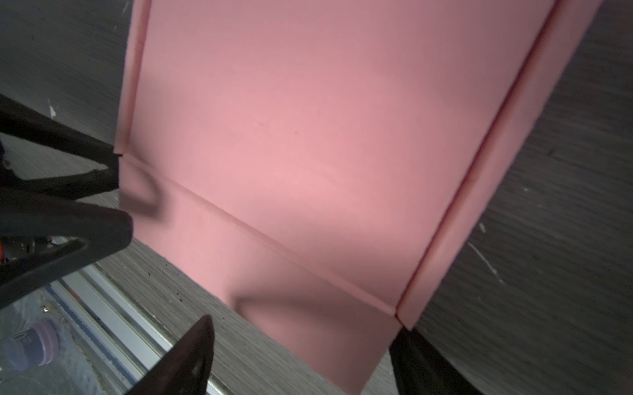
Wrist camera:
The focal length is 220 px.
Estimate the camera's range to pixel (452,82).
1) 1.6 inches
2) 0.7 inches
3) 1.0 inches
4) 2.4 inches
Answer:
4)
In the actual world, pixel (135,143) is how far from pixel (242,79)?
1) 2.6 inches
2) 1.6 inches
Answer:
1)
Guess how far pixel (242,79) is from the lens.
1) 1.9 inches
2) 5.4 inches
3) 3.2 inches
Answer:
3)
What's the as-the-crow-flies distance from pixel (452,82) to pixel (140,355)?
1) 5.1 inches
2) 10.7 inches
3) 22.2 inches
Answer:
2)
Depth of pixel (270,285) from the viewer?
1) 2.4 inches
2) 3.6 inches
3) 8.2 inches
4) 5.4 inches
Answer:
2)
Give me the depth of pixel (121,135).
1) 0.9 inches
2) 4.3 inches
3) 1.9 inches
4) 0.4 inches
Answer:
2)
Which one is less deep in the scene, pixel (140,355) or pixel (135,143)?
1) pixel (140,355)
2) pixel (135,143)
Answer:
2)
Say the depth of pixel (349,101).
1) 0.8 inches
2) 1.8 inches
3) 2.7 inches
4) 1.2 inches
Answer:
3)
